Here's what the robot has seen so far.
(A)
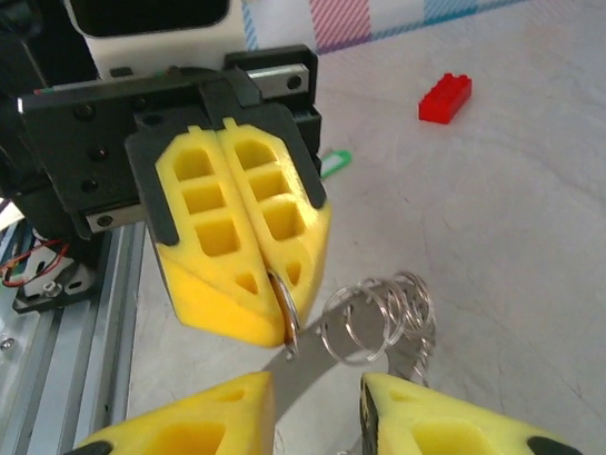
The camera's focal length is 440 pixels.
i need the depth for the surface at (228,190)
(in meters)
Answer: 0.123
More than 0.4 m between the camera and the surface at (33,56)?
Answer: no
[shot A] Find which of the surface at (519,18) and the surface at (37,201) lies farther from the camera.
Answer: surface at (519,18)
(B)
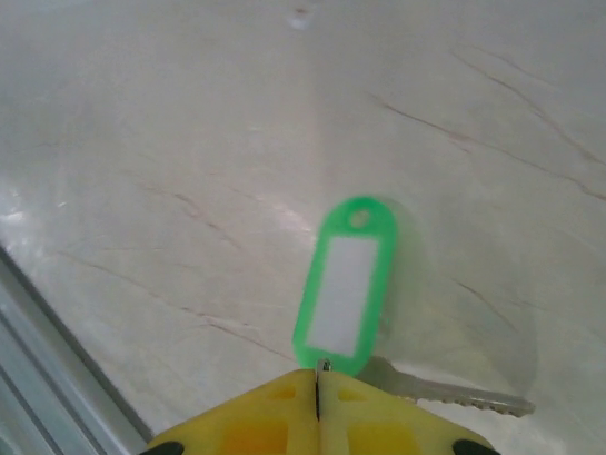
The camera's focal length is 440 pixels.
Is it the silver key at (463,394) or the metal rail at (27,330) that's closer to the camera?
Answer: silver key
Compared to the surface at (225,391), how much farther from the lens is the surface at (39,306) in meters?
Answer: 0.054
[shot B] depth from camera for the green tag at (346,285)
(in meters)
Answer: 0.112
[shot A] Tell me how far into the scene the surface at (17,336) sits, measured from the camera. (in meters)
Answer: 0.334
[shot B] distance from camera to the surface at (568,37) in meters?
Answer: 0.092
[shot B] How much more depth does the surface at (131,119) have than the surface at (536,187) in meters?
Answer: 0.061
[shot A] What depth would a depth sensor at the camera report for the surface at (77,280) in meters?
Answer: 0.356
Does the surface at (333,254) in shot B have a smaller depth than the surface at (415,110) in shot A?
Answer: yes
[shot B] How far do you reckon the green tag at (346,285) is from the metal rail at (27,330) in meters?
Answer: 0.183
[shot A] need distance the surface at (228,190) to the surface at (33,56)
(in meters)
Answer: 0.158
